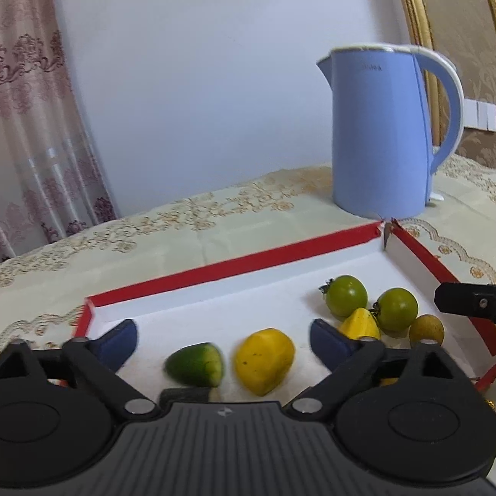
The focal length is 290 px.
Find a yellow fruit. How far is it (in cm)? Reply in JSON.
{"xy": [263, 359], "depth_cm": 16.9}
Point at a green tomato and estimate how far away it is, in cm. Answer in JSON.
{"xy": [346, 295], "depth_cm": 20.4}
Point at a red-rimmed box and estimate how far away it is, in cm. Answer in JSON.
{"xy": [221, 302], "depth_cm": 26.7}
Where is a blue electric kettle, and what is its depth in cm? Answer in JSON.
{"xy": [384, 161], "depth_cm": 30.7}
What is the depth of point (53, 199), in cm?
97.5
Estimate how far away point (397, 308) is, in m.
0.180
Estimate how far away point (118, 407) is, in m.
0.059
